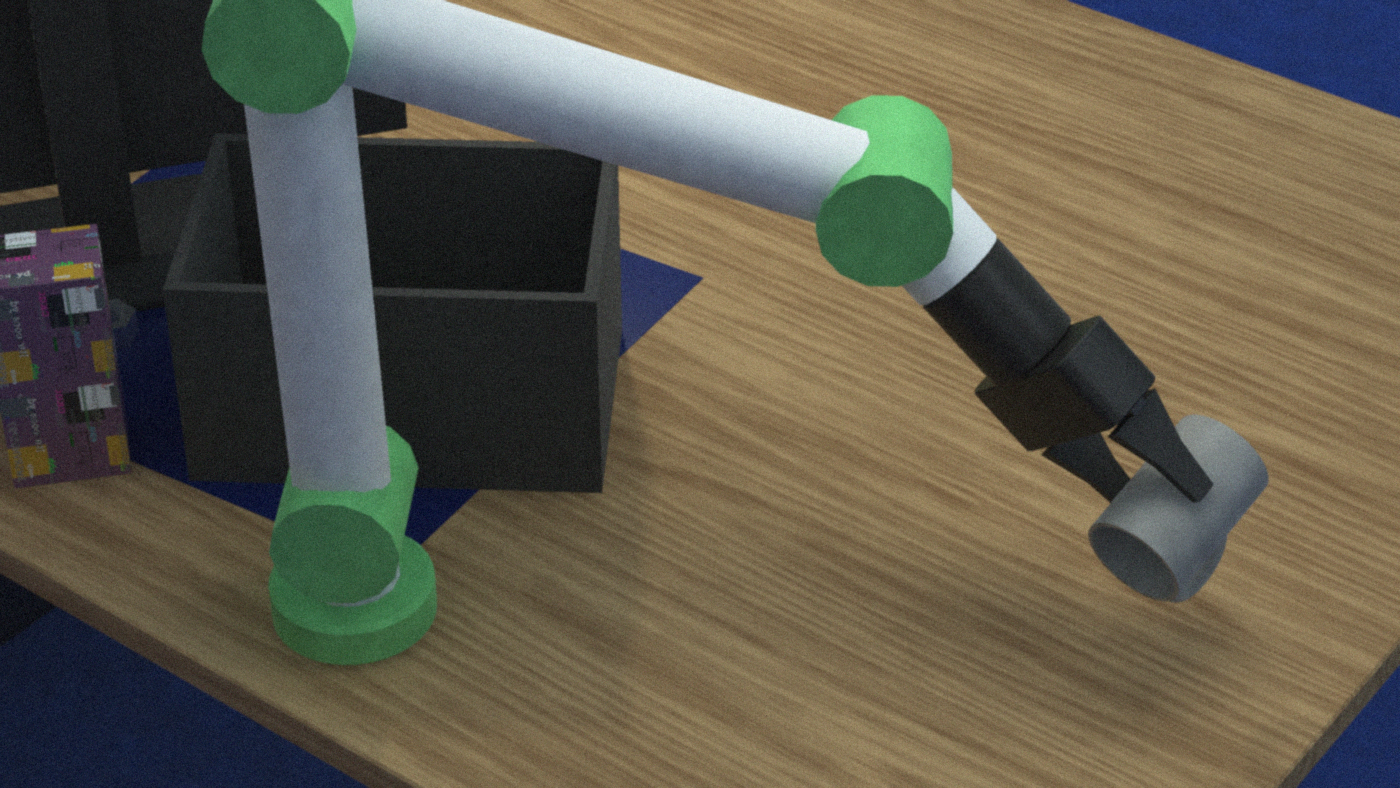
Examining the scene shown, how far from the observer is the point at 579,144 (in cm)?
179.7

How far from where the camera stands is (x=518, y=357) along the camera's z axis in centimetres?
206.4

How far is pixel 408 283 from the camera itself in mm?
2265

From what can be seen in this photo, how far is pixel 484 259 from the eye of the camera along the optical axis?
7.375ft

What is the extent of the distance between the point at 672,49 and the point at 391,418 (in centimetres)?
64.6

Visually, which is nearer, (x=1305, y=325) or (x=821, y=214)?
(x=821, y=214)

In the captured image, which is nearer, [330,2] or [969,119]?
[330,2]

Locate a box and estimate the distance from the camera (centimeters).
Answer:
(59, 360), 208.1 centimeters

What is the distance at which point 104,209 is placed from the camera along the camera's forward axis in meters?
2.312

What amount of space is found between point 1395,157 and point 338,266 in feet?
3.444

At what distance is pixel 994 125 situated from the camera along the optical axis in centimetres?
252.6

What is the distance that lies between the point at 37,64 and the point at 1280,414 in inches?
38.33

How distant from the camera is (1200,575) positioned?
6.454 feet

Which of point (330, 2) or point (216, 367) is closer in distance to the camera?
point (330, 2)

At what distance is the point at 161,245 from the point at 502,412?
420mm

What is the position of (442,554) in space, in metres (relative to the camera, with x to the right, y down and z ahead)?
(-0.181, 0.113, 2.082)

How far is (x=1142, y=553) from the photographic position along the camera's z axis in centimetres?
195.0

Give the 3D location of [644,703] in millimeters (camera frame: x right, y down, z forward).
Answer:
(-37, 205, 1962)
